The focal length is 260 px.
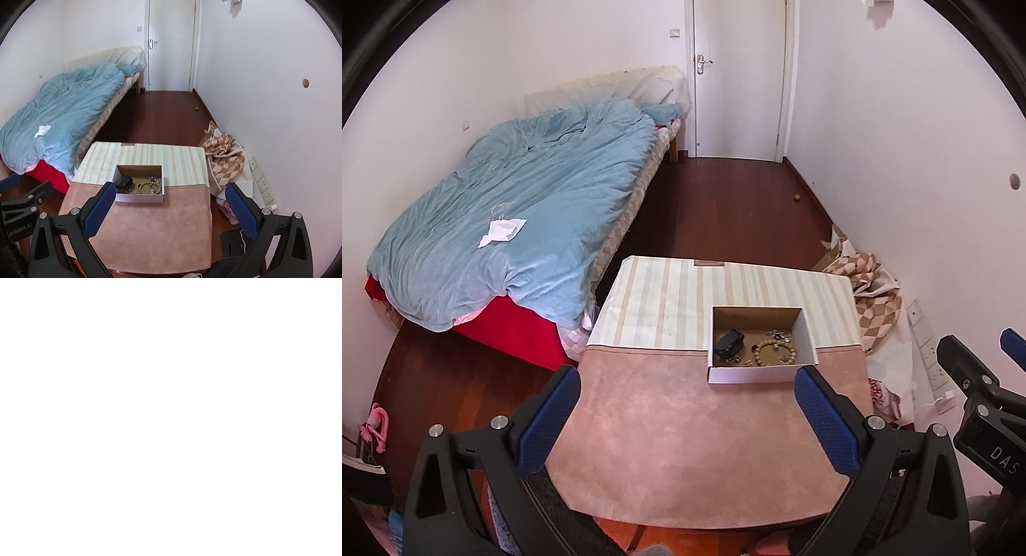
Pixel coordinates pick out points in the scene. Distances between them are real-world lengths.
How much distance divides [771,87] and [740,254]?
1.738 metres

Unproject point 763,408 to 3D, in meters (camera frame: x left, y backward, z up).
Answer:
(-0.133, -0.406, -0.202)

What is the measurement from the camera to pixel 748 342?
0.496 meters

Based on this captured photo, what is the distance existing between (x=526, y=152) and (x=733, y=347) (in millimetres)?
1765

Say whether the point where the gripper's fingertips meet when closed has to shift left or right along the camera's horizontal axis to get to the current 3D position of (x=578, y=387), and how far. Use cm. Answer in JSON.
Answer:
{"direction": "left", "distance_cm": 4.8}

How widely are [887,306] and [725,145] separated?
211.7 centimetres

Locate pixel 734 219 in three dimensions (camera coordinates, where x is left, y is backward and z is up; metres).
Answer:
(-0.306, -1.586, 0.449)

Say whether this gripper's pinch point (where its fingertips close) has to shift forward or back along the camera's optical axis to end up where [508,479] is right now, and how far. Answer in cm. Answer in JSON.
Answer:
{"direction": "back", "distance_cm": 8.9}

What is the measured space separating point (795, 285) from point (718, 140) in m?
2.157

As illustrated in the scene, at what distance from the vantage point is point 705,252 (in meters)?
1.372

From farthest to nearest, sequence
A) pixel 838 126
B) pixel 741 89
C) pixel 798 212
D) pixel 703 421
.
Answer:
pixel 741 89 > pixel 798 212 > pixel 838 126 > pixel 703 421

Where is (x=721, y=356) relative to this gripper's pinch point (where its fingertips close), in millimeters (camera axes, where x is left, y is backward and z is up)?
(-61, -303, -78)

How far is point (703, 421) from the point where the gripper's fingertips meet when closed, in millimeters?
323

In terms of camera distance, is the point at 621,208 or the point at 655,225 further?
the point at 655,225

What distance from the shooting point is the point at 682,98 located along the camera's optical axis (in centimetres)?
180.2

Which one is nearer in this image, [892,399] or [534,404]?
[534,404]

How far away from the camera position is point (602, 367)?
0.463 metres

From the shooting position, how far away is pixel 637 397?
0.427 m

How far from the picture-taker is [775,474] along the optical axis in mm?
325

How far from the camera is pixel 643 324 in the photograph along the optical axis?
20.94 inches

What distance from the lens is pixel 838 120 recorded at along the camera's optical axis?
1.143 metres

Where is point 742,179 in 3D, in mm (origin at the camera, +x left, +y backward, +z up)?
(-470, -1995, 915)

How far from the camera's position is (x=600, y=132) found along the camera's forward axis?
1165mm

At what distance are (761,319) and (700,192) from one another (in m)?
1.538

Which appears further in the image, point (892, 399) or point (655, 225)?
point (655, 225)

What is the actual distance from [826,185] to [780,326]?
1465 mm

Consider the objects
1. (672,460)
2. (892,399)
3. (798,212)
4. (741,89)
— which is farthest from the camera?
(741,89)
